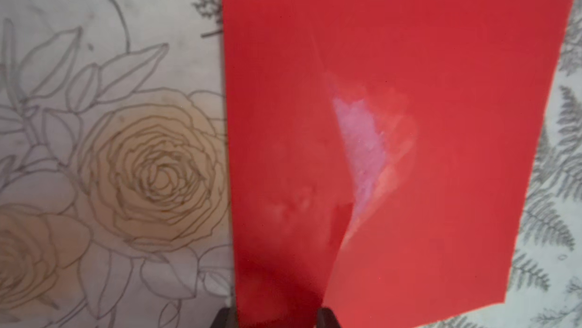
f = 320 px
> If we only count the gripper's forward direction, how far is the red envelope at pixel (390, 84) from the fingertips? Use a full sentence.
The forward offset of the red envelope at pixel (390, 84) from the gripper's fingertips along the gripper's pointing direction is 23 mm.
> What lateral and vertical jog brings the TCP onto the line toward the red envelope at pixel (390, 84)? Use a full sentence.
Getting the TCP in line with the red envelope at pixel (390, 84) takes 30 mm to the right and 61 mm up.
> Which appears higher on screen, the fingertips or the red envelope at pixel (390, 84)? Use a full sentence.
In the picture, the red envelope at pixel (390, 84) appears higher than the fingertips.
